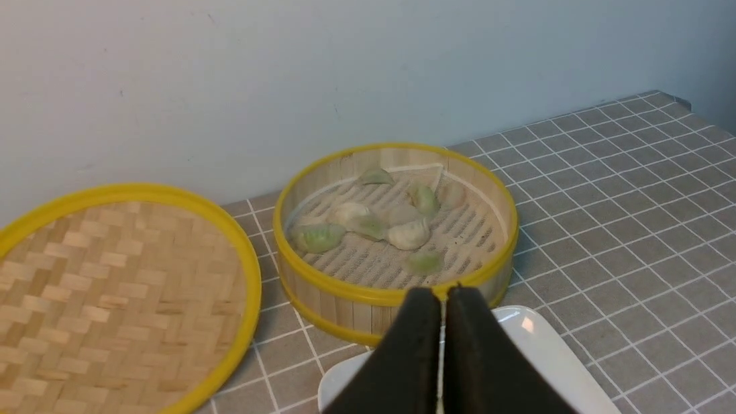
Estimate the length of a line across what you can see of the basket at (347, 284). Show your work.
Real span ≈ 25.9 cm
Opposite edges: (280, 273), (512, 198)
Apparent span = √((512 − 280)² + (273 − 198)²) = 244 px
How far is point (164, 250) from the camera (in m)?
0.614
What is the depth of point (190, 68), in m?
0.641
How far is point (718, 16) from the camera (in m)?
1.024
